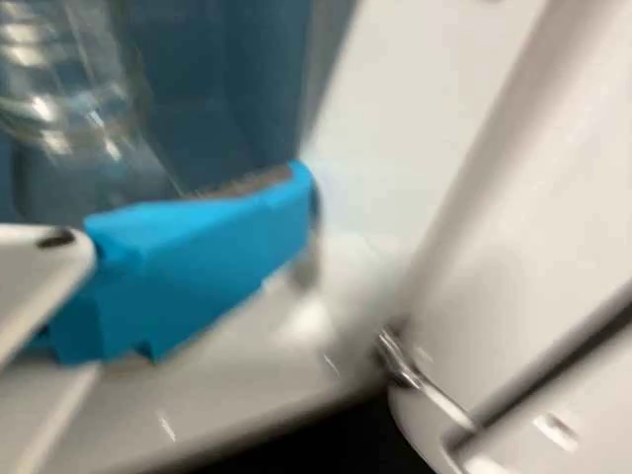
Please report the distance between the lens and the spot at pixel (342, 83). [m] It's 0.136 m away.
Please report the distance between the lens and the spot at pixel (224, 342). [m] It's 0.183 m away.
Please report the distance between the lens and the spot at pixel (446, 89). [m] It's 0.098 m away.
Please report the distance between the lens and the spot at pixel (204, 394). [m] It's 0.168 m away.
